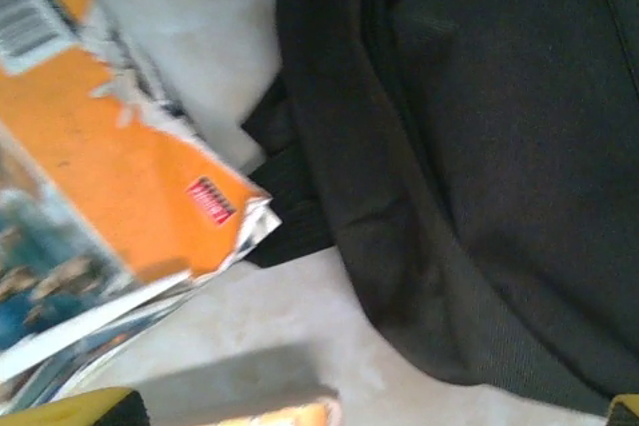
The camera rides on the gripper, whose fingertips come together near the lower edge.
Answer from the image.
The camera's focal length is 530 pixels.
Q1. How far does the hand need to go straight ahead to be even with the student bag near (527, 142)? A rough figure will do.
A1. The student bag near (527, 142) is 13cm ahead.

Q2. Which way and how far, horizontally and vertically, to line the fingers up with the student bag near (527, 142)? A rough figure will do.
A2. Move the gripper 6cm to the right and 1cm up.

